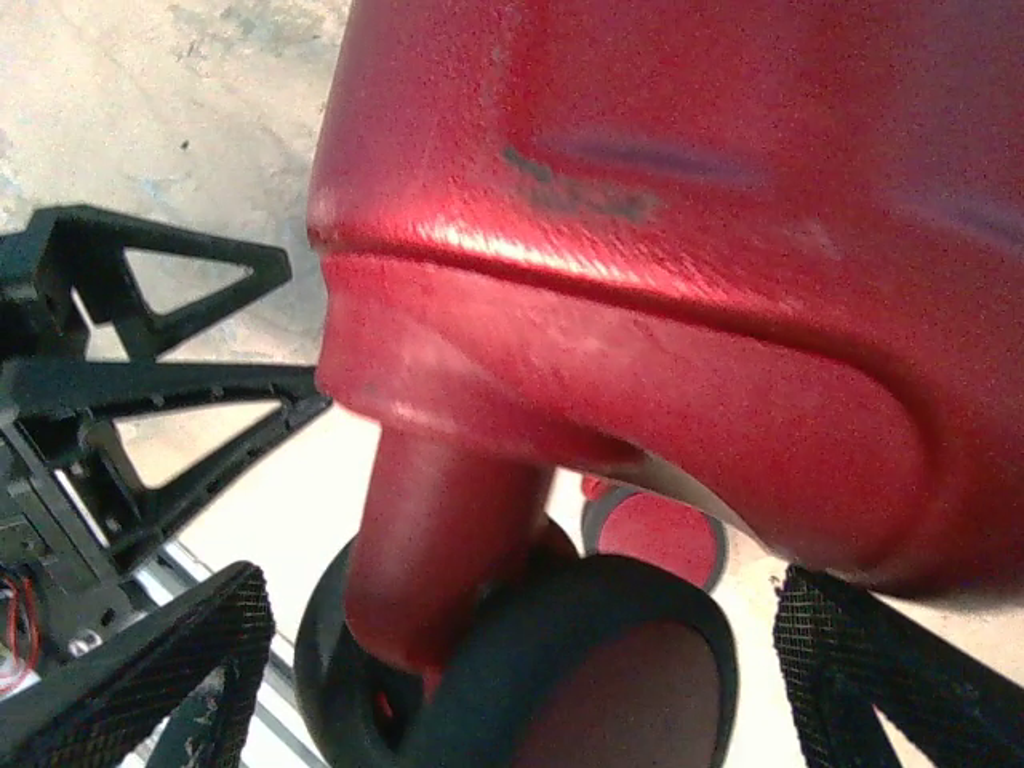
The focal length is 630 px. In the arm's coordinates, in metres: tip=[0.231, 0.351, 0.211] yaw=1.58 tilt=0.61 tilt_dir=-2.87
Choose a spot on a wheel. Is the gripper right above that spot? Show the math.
Wheel: pixel (480, 672)
Where the gripper would land: (521, 594)
Offset right in the picture ≈ 0.000 m
Offset up in the picture ≈ -0.003 m
Picture right, in the arm's axes = (cos(yaw), sin(yaw)) = (cos(1.58), sin(1.58)) = (-0.009, 1.000)
Picture up, in the arm's axes = (-sin(yaw), cos(yaw)) = (-1.000, -0.009)
Move = offset right * picture right + offset up * picture up = 0.000 * (-0.009, 1.000) + (-0.003) * (-1.000, -0.009) = (0.003, 0.000) m
Target = tip + move = (0.231, 0.351) + (0.003, 0.000) = (0.234, 0.351) m
Length of the move = sqrt(0.003^2 + 0.000^2) = 0.003 m
Lined up (within 0.02 m)? 0.003 < 0.02, so yes
